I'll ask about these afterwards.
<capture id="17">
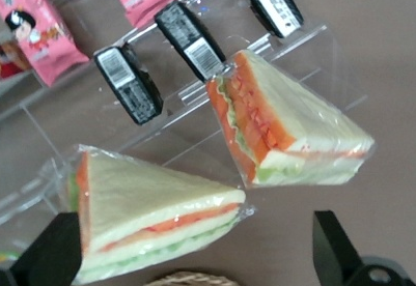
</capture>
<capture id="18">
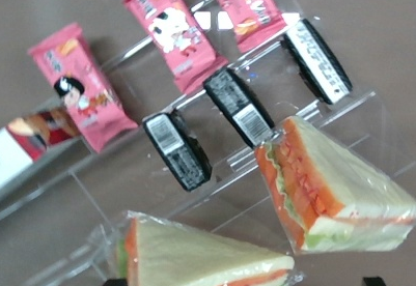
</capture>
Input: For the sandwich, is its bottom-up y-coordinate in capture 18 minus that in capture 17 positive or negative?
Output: negative
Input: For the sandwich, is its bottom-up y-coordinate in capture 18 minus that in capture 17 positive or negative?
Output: negative
